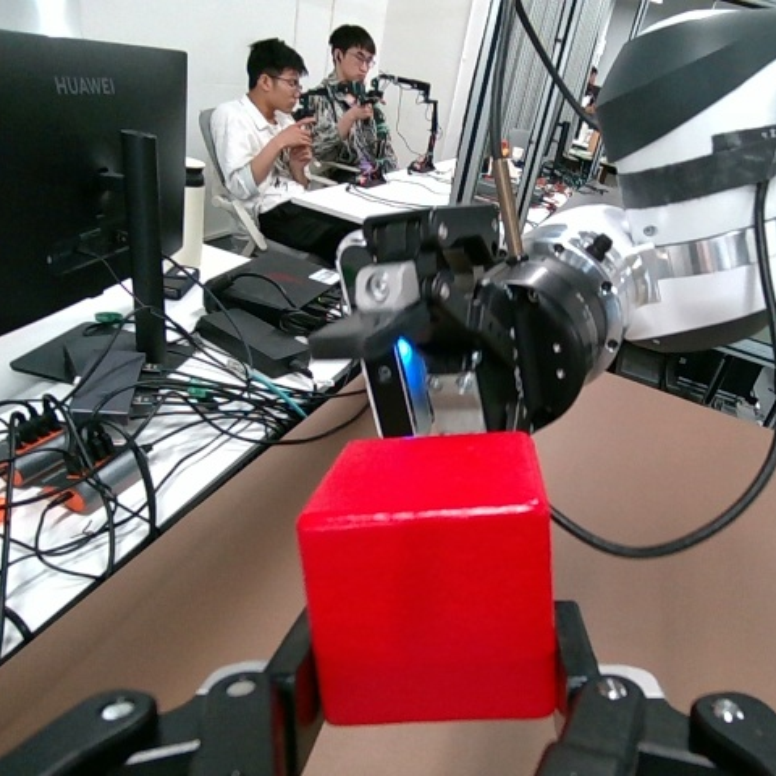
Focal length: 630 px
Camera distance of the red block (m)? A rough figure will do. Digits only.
0.12
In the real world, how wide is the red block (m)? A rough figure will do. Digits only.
0.05
